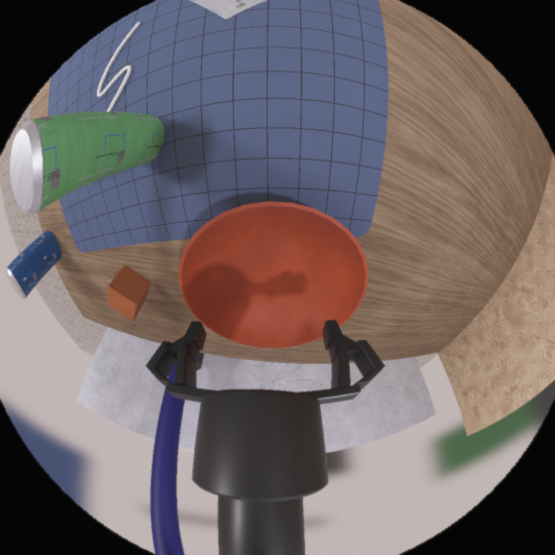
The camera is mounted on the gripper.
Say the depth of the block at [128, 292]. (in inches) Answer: 7.5 inches
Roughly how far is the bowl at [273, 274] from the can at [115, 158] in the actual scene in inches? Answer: 7.7 inches
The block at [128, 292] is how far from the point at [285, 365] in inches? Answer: 17.9 inches
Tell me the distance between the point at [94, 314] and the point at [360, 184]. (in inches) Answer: 22.2 inches
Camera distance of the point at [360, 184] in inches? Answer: 6.3 inches
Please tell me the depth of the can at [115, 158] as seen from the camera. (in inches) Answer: 2.9 inches
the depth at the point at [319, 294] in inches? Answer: 9.2 inches
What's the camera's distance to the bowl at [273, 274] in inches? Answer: 8.7 inches
